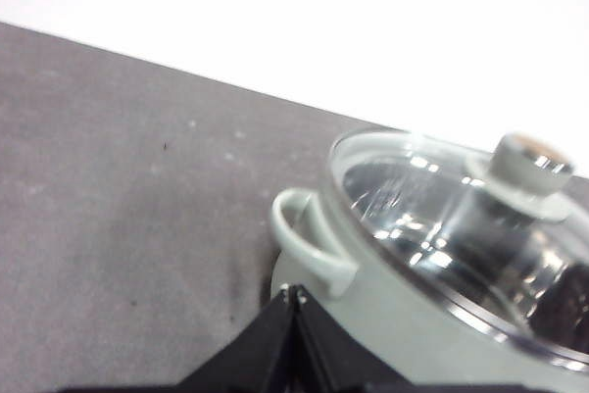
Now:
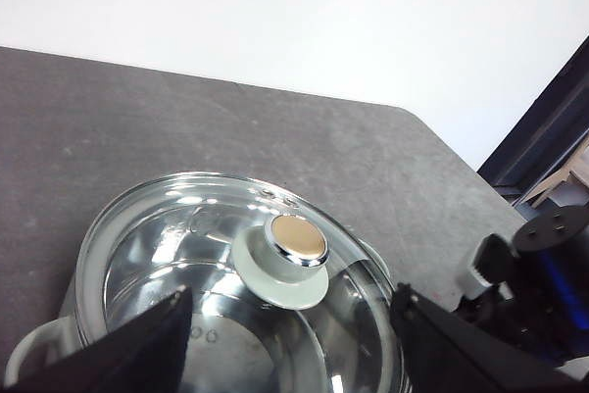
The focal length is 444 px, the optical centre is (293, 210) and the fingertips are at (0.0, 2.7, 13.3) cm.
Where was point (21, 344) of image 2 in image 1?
[279, 198]
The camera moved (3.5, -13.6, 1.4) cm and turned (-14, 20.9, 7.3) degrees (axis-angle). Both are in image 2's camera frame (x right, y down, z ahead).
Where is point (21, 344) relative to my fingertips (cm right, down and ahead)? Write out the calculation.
Same point in image 1: (279, 198)
Lens distortion: small
Corrected for the turn = (279, 198) rotated by (14, -20.9, -7.3) degrees = (93, 93)
Parallax in y = 93 - 344 = -251 px
Pixels from centre = 93 - 210 = -117 px
Depth = (focal length * move down - pixels from centre * move ahead) / parallax = (444 * (-13.6) - (-117) * 1.4) / (-251) = (-6038.4 - (-163.8)) / (-251) = -5874.6 / (-251) = 23.4 cm
Right of the camera = (x - centre x) * depth / focal length = (21 - 293) * 23.4 / 444 = -14.3 cm
Down from the camera = (y - centre y) * depth / focal length = (344 - 210) * 23.4 / 444 = 7.1 cm
From the fingertips = (right, down, depth) - fingertips = (-14.3, 7.1, 23.4) - (0.0, 2.7, 13.3) = (-14.3, 4.4, 10.1) cm
Between the fingers? no
